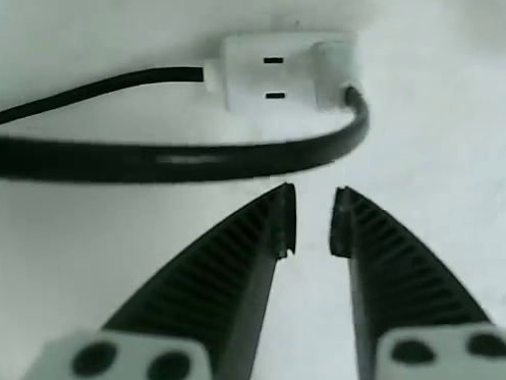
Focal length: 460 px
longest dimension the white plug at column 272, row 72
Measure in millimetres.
58
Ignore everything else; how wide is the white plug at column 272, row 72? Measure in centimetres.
2.9
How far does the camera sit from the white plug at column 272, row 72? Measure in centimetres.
17.1
